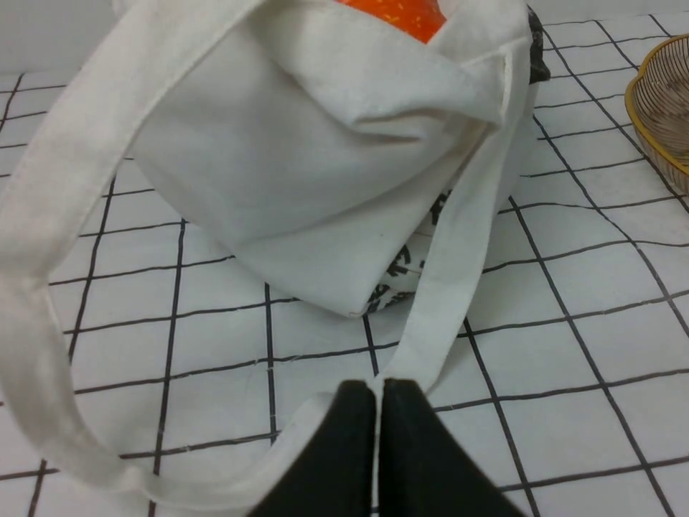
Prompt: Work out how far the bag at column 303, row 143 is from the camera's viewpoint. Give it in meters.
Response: 0.222 meters

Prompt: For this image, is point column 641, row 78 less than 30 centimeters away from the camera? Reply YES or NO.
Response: NO

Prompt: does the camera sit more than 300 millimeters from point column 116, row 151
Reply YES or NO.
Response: NO

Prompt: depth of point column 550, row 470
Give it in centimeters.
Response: 25.3 centimeters

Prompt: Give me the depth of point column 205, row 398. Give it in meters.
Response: 0.294 meters

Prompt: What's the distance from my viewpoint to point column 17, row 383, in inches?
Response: 8.1 inches

